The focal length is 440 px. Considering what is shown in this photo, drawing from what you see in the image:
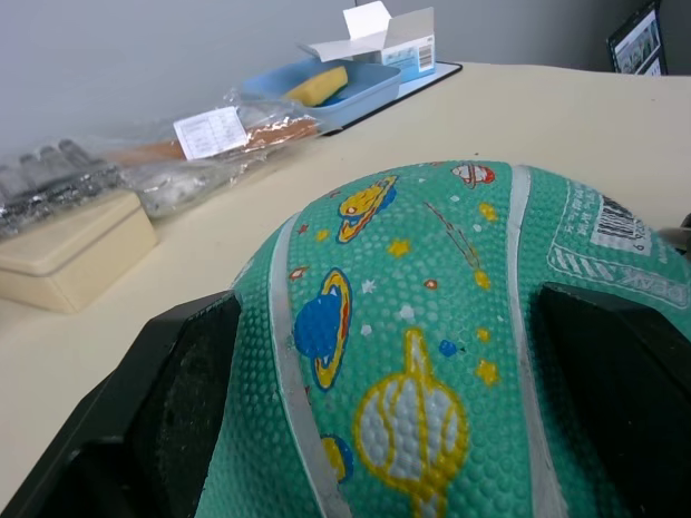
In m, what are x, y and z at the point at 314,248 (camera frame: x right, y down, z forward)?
(-0.007, -0.002, 0.101)

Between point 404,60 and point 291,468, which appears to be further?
point 404,60

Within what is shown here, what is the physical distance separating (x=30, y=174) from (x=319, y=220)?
0.451m

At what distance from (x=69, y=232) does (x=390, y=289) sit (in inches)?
14.98

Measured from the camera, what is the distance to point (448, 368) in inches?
2.96

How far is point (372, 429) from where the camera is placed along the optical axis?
74 mm

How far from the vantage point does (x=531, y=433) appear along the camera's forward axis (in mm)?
73

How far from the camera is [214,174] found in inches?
19.09

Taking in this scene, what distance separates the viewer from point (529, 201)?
0.109 meters

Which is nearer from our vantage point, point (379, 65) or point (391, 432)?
point (391, 432)

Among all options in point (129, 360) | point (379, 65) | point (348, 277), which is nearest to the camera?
point (129, 360)

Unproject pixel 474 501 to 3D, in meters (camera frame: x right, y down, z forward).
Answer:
(0.020, 0.037, 0.066)

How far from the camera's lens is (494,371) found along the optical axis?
0.251ft

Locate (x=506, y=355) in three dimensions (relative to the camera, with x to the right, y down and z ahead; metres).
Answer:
(0.029, 0.017, 0.079)

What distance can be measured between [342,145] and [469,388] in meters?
0.497

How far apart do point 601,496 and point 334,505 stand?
0.044 meters

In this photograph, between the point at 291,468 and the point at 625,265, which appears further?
the point at 625,265

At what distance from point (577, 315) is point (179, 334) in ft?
0.225

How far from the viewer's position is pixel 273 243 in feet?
0.379

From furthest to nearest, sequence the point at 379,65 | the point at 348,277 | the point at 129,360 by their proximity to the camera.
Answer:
the point at 379,65, the point at 348,277, the point at 129,360

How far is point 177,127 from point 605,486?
0.496 meters

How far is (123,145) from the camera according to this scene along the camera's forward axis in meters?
0.494

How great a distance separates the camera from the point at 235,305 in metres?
0.099
